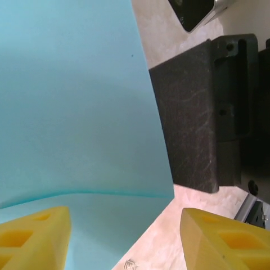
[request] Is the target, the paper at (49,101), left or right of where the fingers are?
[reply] For the paper at (49,101), it's left.
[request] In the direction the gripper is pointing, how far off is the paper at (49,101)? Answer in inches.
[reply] I'd say 2.1 in.
